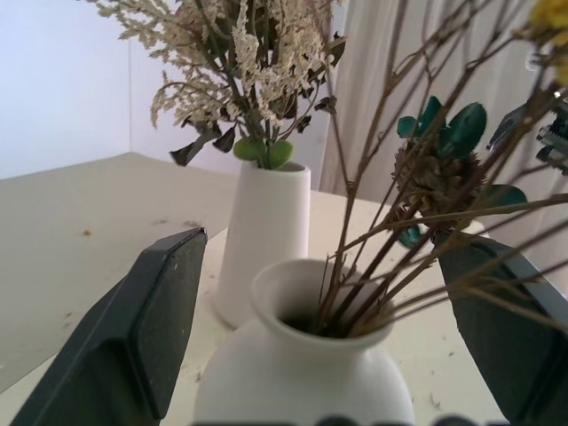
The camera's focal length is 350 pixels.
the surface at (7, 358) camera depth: 24.2 centimeters
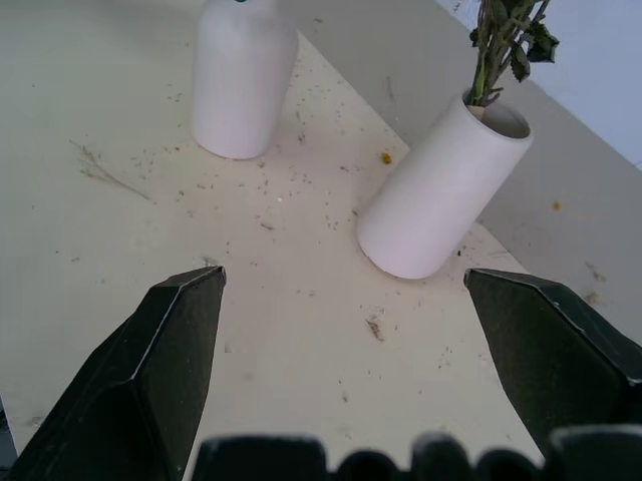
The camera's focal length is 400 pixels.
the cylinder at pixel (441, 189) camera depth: 26.2 centimeters
